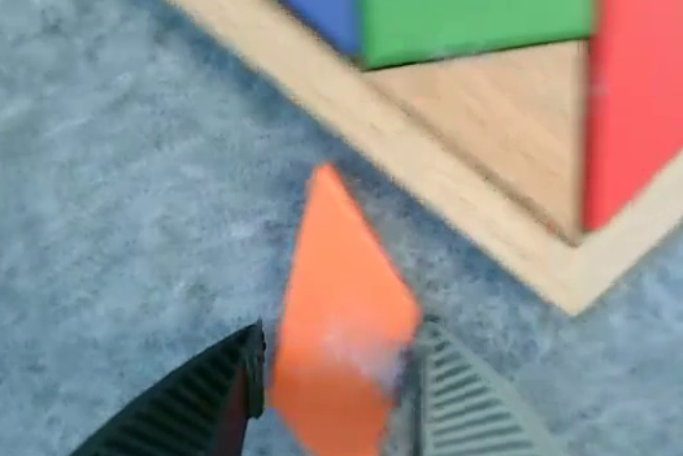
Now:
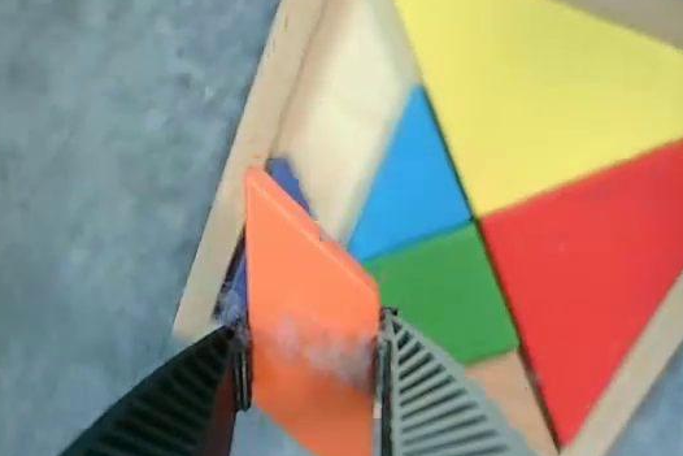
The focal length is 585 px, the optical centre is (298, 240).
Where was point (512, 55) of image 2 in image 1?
out of view
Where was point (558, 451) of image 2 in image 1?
[581, 239]
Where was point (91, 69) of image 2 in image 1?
out of view
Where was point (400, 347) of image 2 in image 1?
on the gripper
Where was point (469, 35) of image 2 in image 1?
out of view
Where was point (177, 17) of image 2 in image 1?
out of view
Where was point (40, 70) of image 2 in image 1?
out of view
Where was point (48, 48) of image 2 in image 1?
out of view
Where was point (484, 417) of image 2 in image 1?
on the gripper
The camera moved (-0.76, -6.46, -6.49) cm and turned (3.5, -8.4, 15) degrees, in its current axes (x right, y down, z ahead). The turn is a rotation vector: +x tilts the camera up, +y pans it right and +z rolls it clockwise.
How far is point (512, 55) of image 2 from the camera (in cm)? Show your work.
Match in image 1: out of view, so can't triangulate
Depth ≈ 12.9 cm
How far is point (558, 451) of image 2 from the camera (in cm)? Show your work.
Match in image 1: (581, 239)
Lens distortion: small
Without the rotation = (581, 239) rotated by (-3.5, 8.4, -15) degrees = (688, 185)
Parallax in y = 185 - 451 = -266 px
Pixels from centre = 185 - 240 = -55 px
Depth = (focal length · move down - pixels from centre · move ahead) / parallax = (585 · (-6.46) - (-55) · (-6.49)) / (-266) = (-3779.1 - 356.95) / (-266) = -4136.05 / (-266) = 15.5 cm
